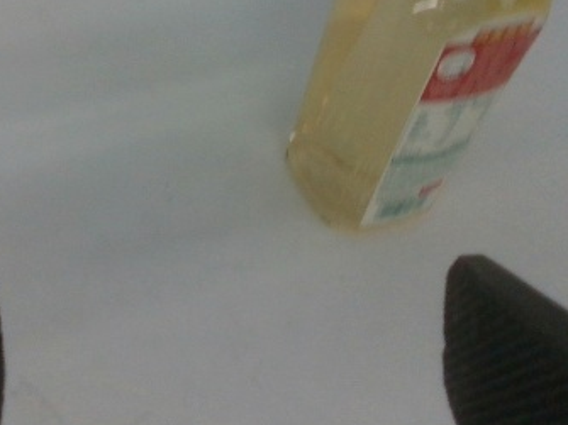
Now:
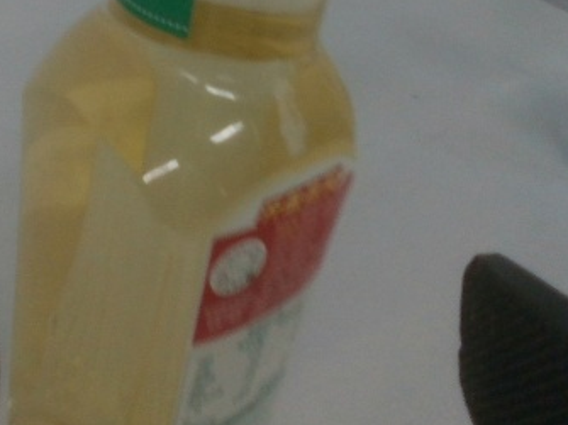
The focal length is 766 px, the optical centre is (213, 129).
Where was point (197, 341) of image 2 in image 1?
[422, 100]
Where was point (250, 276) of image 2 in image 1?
[461, 72]
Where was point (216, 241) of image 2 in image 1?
[446, 46]
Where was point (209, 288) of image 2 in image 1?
[436, 73]
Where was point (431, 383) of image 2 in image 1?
out of view
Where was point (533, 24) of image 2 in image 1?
out of view
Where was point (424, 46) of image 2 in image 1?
out of view
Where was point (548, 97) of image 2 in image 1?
out of view
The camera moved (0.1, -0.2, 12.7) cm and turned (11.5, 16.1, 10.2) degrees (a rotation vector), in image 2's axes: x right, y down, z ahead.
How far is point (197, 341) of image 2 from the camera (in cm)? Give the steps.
In image 1: (422, 100)
Lens distortion: small
With the camera's turn undone = (422, 100) rotated by (-11.5, -16.1, -10.2) degrees = (209, 236)
Disparity in y = 236 - 341 = -105 px
Pixels from centre = 236 - 129 = 107 px
Depth = (focal length * move down - pixels from centre * move ahead) / disparity = (766 * (-0.2) - 107 * 12.7) / (-105) = (-153.2 - 1358.9) / (-105) = -1512.1 / (-105) = 14.4 cm
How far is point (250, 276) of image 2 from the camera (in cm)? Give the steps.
In image 1: (461, 72)
Lens distortion: small
With the camera's turn undone = (461, 72) rotated by (-11.5, -16.1, -10.2) degrees = (238, 203)
Disparity in y = 203 - 276 = -73 px
Pixels from centre = 203 - 129 = 74 px
Depth = (focal length * move down - pixels from centre * move ahead) / disparity = (766 * (-0.2) - 74 * 12.7) / (-73) = (-153.2 - 939.8) / (-73) = -1093 / (-73) = 15.0 cm
